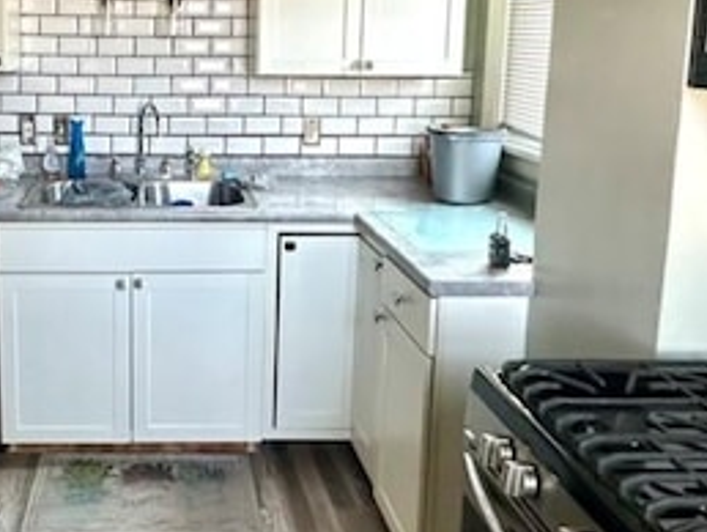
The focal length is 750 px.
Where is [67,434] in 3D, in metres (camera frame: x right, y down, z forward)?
(-1.05, 0.61, 2.70)

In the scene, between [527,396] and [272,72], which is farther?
[272,72]

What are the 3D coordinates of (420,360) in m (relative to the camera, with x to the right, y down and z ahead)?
(0.15, 0.23, 2.20)

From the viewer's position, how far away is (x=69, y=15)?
2.74 metres

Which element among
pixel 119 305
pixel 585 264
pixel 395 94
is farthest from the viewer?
pixel 395 94

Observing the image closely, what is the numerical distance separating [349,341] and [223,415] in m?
0.53

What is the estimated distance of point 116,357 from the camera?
2.65 metres

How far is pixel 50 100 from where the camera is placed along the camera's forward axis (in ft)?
9.25

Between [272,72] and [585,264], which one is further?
[272,72]

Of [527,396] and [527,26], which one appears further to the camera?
[527,26]

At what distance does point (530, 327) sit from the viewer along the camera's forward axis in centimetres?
199

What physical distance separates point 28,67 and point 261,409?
63.0 inches

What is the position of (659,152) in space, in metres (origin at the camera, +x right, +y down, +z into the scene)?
(0.51, -0.22, 1.48)

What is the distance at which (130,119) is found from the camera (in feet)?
9.62

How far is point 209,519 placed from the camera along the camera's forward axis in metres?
2.56

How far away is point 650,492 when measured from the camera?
1.09 meters

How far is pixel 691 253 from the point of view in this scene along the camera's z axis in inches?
59.0

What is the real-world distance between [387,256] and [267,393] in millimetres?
793

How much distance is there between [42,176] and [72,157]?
18cm

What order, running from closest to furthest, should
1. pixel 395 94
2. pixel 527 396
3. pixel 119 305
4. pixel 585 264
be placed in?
pixel 527 396 → pixel 585 264 → pixel 119 305 → pixel 395 94

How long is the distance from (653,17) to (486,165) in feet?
4.68

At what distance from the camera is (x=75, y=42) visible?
2.77m

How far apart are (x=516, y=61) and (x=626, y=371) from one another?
1.83 m
